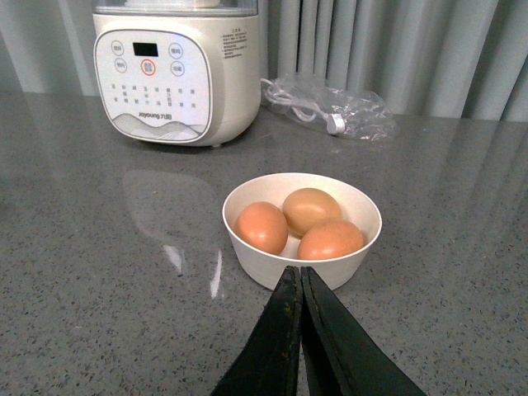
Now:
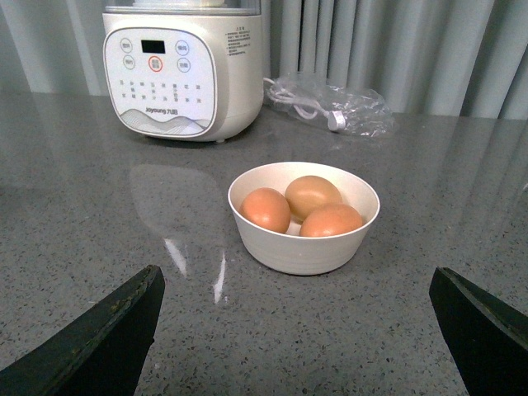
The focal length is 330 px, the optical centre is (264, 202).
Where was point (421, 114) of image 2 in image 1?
[421, 115]
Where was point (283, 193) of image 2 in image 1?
[280, 207]
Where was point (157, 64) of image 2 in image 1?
[149, 68]
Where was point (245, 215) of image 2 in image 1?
[240, 234]
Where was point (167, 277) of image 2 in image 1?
[158, 299]
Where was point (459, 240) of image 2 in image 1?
[463, 255]
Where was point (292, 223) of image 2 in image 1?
[290, 237]
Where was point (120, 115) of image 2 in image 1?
[112, 119]
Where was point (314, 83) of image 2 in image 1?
[313, 85]
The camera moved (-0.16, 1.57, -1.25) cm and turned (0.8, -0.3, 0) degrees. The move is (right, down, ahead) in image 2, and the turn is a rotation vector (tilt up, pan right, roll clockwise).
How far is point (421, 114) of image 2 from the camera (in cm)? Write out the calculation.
Match in image 1: (421, 115)
Lens distortion: small
With the camera's turn undone = (421, 115) rotated by (-0.8, 0.3, 0) degrees = (423, 120)
Parallax in y = 120 - 114 = 6 px, too small to triangulate
Depth by eye ~ 65.3 cm
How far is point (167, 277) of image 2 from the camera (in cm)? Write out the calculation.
Match in image 1: (158, 299)
Lens distortion: small
With the camera's turn undone = (158, 299) rotated by (-0.8, 0.3, 0) degrees = (159, 304)
Parallax in y = 304 - 277 = 27 px
Pixels from centre = 304 - 202 = 102 px
Depth = (focal length * move down - pixels from centre * move ahead) / parallax = (330 * 1.57 - 102 * (-1.25)) / 27 = (518.1 - (-127.5)) / 27 = 645.6 / 27 = 23.9 cm
